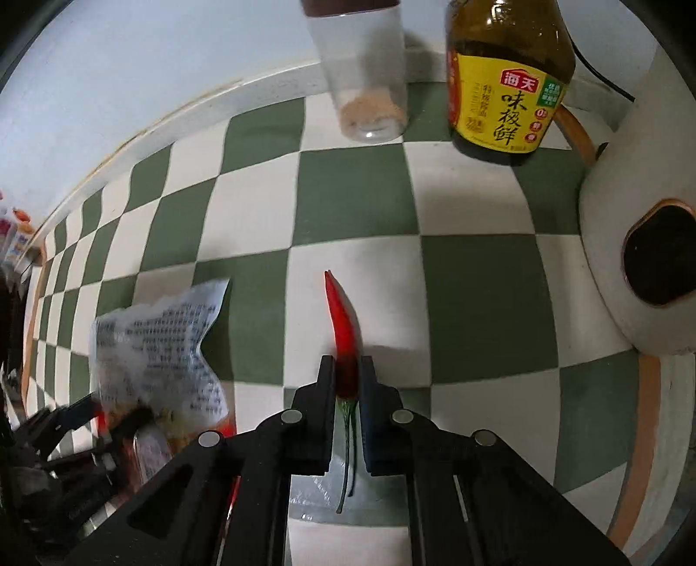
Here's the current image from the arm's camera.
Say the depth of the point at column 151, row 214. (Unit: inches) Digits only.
8
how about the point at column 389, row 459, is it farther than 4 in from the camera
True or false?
False
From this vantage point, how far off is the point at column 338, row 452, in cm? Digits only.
13
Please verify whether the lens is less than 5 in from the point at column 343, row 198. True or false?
False
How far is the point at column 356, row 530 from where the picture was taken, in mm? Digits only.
109
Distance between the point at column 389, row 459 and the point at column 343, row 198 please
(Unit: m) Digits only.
0.15
